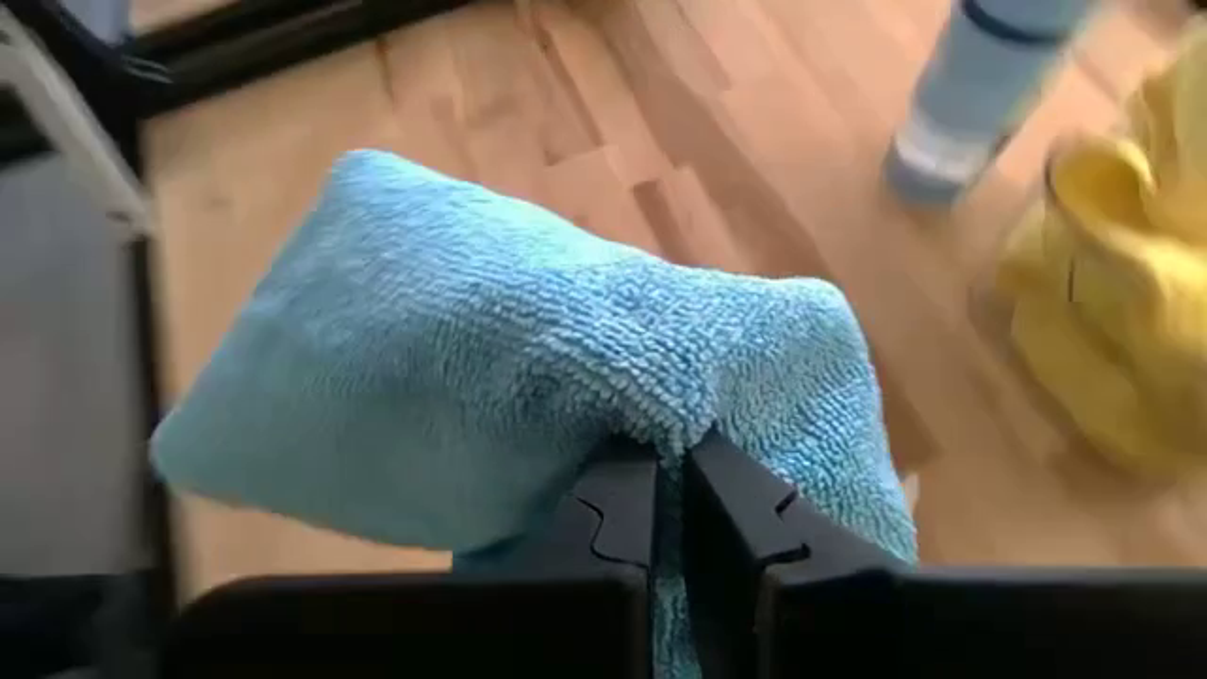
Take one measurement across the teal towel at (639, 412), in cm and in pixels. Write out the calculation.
Actual span ≈ 14.2 cm
Edges: (243, 310), (895, 479)
Apparent span = √((895 - 243)² + (479 - 310)²) = 674 px
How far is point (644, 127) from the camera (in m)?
0.42
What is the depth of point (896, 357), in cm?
34.3
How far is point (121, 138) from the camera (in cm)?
45.3
